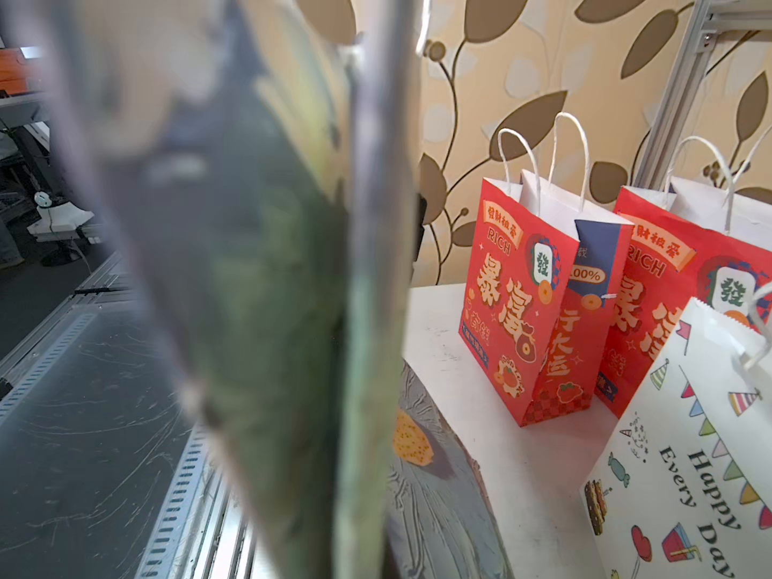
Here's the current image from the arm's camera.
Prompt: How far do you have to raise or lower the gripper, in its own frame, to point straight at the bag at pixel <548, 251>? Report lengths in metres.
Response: down: 0.031 m

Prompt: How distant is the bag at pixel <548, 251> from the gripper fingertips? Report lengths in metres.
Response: 0.390 m

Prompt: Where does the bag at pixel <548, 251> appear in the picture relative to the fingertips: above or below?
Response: above

